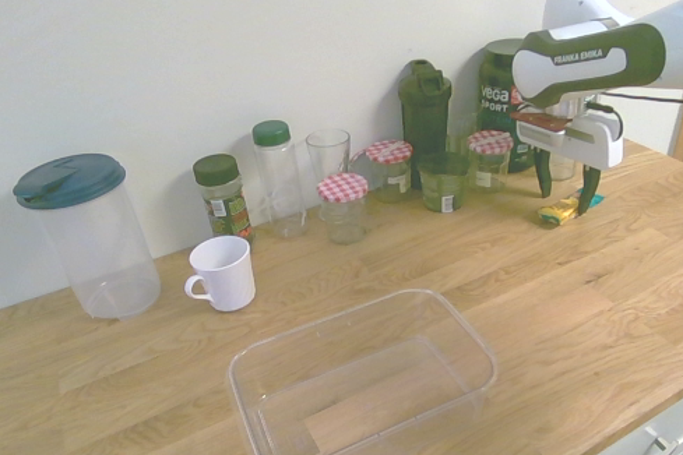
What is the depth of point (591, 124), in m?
0.824
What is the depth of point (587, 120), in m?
0.828
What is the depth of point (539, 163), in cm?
96.6
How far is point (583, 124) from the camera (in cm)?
83.7
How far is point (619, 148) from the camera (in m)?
0.824
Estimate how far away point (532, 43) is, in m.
0.698
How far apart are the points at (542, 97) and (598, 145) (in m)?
0.173
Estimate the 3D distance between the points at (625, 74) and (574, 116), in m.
0.274
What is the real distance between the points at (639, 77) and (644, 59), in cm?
2.0
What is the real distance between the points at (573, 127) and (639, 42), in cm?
31.4
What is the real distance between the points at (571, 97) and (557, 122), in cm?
14.1
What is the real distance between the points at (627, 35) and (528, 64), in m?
0.160
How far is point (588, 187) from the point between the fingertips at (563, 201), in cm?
7.6
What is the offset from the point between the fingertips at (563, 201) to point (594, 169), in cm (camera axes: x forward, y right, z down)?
-10.0, 1.6, -3.9
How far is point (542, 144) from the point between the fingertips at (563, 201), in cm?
11.2
